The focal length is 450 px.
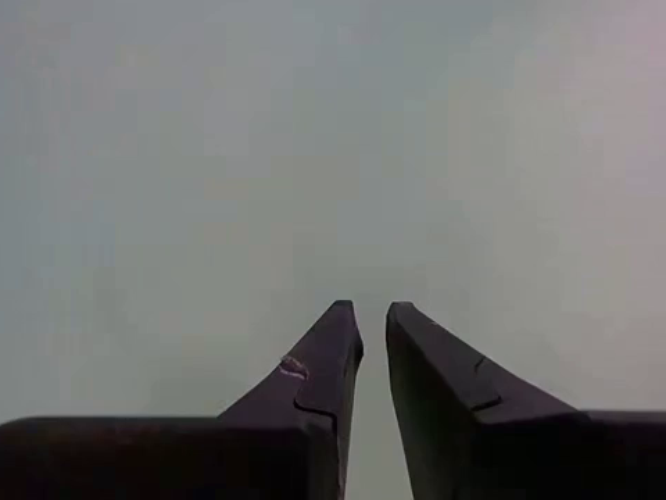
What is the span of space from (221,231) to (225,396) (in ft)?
0.261

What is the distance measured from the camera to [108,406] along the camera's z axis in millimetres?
202

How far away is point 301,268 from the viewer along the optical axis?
229mm

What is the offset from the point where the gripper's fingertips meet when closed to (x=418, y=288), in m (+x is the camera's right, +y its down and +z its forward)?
(0.034, 0.001, 0.129)

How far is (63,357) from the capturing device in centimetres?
20.4

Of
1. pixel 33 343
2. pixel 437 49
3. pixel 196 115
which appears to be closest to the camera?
pixel 33 343

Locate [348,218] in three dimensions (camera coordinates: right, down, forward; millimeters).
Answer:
(9, -16, 239)

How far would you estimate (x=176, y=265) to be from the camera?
220mm

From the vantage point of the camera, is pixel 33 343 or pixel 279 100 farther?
pixel 279 100

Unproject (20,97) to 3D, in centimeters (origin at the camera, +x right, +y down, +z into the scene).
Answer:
(-15.6, -7.6, 22.4)

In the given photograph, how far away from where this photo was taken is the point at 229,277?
0.223 metres

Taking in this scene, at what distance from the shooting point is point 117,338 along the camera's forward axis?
0.209 metres

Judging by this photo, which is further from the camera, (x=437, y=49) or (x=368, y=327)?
(x=437, y=49)

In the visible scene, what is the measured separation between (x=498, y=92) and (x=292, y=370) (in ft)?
0.833

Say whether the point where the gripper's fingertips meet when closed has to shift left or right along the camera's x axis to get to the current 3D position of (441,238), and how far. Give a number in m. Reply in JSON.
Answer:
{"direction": "right", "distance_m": 0.048}

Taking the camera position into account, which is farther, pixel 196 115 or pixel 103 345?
pixel 196 115

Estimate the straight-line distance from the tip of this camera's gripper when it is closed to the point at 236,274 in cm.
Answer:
12.9

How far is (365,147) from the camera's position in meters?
0.249

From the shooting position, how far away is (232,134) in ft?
0.780

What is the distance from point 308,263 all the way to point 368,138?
0.256 feet

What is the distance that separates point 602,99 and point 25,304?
0.344m

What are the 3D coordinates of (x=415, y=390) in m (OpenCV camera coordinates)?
(0.015, 0.026, 0.082)

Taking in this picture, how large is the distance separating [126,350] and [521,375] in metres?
0.199

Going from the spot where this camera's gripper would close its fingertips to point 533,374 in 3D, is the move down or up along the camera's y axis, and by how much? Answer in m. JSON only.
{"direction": "down", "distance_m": 0.048}

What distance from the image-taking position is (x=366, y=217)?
9.48 inches

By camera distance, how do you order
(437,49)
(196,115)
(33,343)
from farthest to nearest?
(437,49) > (196,115) > (33,343)

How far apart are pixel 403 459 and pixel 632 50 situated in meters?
0.296
